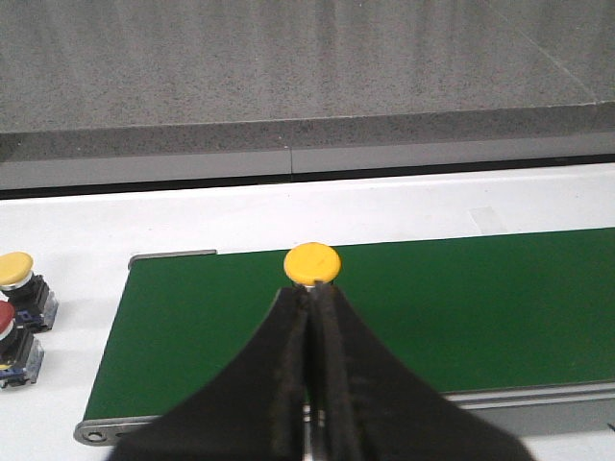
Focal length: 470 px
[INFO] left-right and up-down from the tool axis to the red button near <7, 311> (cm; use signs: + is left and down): [24, 14]
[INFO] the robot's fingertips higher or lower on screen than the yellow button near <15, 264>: lower
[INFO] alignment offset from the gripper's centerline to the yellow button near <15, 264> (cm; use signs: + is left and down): [25, 12]
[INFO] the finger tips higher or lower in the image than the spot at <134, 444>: higher
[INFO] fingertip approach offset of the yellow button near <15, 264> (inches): 11
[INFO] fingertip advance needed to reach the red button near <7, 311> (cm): 23
